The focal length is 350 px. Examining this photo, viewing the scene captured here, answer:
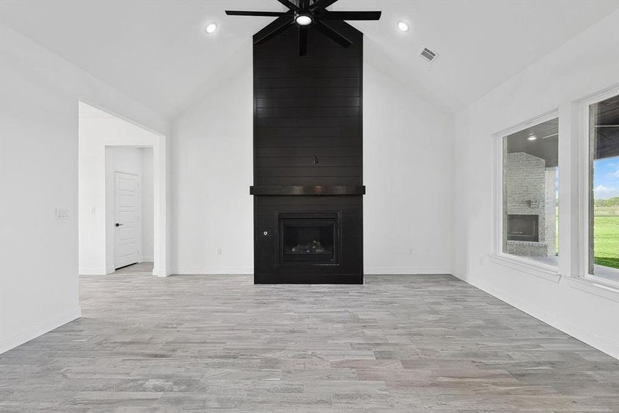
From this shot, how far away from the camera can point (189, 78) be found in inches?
212

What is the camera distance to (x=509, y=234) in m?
4.74

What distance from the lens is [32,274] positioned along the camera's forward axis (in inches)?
129

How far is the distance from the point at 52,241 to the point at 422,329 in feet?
12.4

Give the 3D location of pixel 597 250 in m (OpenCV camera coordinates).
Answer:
(2.62, 0.40, 3.20)

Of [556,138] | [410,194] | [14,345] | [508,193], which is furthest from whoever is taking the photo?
[410,194]

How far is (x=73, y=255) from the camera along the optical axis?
12.6ft

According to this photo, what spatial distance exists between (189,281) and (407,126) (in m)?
4.55

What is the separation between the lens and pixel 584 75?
3133 mm

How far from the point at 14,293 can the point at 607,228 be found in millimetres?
5232

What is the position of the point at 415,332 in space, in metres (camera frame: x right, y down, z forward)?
(1.01, 1.20, 3.36)

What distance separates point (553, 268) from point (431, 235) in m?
2.59

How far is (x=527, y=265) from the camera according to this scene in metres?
4.07

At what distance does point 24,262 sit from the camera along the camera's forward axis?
3195 millimetres

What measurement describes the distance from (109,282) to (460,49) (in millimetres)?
6074

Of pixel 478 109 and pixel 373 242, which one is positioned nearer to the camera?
pixel 478 109

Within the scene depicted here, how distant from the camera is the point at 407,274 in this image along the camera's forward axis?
243 inches

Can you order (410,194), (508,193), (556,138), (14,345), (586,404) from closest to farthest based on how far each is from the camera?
(586,404) < (14,345) < (556,138) < (508,193) < (410,194)

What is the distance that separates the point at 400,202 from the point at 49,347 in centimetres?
519

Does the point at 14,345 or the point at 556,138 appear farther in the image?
the point at 556,138

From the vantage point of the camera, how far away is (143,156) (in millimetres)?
7711

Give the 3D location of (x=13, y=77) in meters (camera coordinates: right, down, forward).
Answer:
(-2.59, -1.12, 3.07)

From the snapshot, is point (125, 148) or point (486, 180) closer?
point (486, 180)
